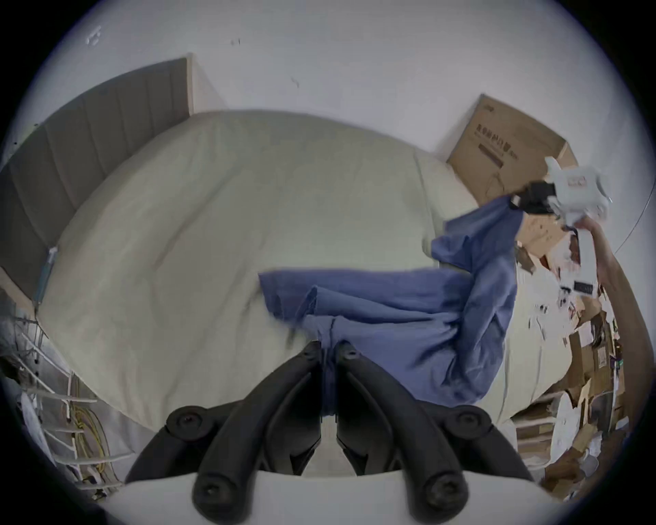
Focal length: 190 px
(1) What margin of depth does the surface at (213, 230) have over the surface at (372, 398), in cm? Reply in plain English.
Solution: The surface at (213, 230) is farther by 23.3 cm.
(2) The surface at (403, 215) is how far from the camera, in cm? Reply in plain English.
Solution: Looks like 43.0 cm.
(3) How far apart are the surface at (358, 140) and the surface at (256, 126) in real space, point to point, in cm? Reply in plain English.
Solution: Close to 41.0 cm.
(4) Of the surface at (366, 174) and the surface at (256, 126), which one is farther from the camera? Reply in plain English.
Solution: It's the surface at (256, 126).
(5) Looking at this photo, is the surface at (206, 387) farther from the camera than the surface at (358, 140)? Return a boolean.
Solution: False
(6) What's the as-the-crow-flies distance from the surface at (206, 387) to the surface at (213, 230), in cm? Reply in plain English.
Solution: Just about 24.3 cm.
